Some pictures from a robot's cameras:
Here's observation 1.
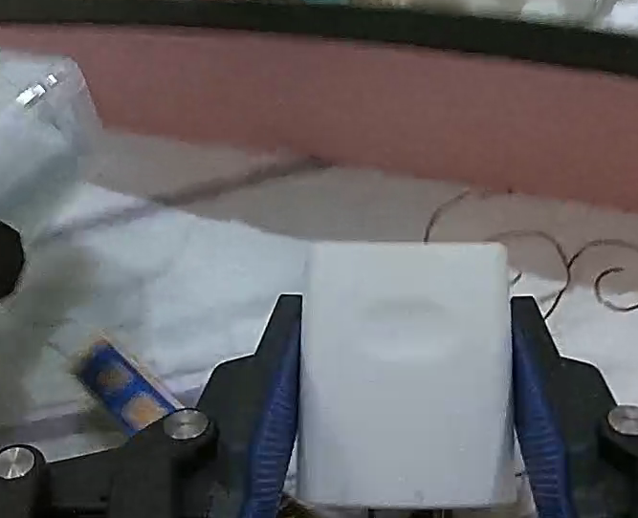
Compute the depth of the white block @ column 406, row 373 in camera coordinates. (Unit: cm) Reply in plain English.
The distance from the camera to the white block @ column 406, row 373 is 9.3 centimeters.

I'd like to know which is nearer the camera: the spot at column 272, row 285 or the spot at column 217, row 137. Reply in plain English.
In this photo, of the spot at column 272, row 285 and the spot at column 217, row 137, the one closer to the camera is the spot at column 272, row 285.

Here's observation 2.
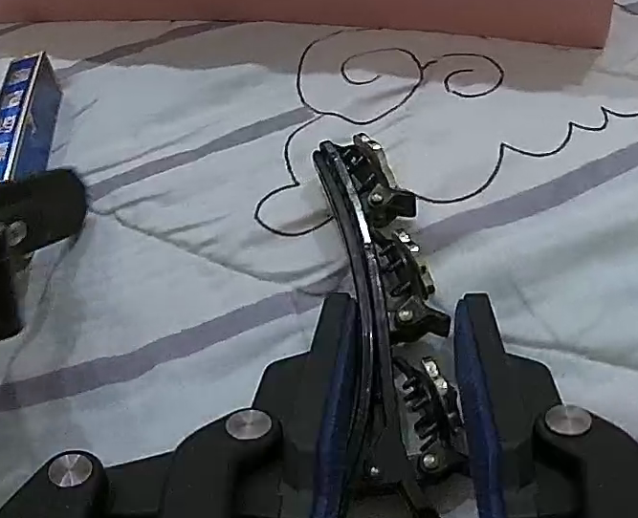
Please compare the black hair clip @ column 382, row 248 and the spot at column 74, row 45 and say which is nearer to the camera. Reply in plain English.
For the black hair clip @ column 382, row 248 versus the spot at column 74, row 45, closer to the camera is the black hair clip @ column 382, row 248.

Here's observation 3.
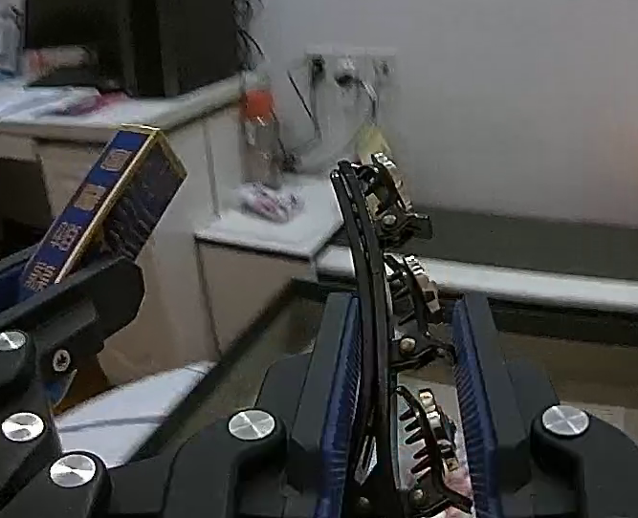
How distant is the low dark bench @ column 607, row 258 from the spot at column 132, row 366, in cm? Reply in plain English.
The distance of the spot at column 132, row 366 from the low dark bench @ column 607, row 258 is about 114.6 centimeters.

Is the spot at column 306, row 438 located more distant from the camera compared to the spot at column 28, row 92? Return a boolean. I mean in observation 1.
false

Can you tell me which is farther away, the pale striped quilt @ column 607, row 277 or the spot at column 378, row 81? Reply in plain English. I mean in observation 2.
As for the pale striped quilt @ column 607, row 277 and the spot at column 378, row 81, the farther away is the spot at column 378, row 81.

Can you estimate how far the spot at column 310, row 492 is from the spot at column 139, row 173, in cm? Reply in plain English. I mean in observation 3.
The direct distance between the spot at column 139, row 173 and the spot at column 310, row 492 works out to 9.9 centimeters.

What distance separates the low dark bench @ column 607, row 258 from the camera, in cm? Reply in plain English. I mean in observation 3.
The distance from the camera to the low dark bench @ column 607, row 258 is 115.4 centimeters.

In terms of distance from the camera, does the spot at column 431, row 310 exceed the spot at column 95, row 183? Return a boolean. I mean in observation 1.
false

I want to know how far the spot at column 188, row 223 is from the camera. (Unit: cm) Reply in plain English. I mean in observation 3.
The depth of the spot at column 188, row 223 is 130.9 centimeters.

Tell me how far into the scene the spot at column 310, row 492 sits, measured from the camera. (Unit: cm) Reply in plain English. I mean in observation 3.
The spot at column 310, row 492 appears at a camera distance of 7.4 centimeters.

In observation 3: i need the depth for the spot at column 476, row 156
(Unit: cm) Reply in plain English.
Along the camera's viewing axis, the spot at column 476, row 156 is 136.4 centimeters out.

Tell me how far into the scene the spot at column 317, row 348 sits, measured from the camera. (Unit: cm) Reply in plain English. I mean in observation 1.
The z-distance from the camera to the spot at column 317, row 348 is 9.7 centimeters.

